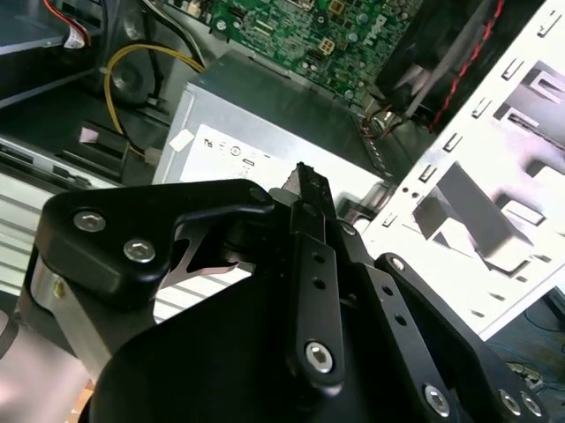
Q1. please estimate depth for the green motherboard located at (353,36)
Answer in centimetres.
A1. 29.9

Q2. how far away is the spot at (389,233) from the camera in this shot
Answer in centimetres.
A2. 22.8

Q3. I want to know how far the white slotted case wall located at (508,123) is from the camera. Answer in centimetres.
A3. 32.9

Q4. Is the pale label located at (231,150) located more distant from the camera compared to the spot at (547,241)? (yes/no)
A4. no

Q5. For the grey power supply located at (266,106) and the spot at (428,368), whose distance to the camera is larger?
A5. grey power supply located at (266,106)

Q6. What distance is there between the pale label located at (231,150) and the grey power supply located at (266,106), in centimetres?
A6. 4.0

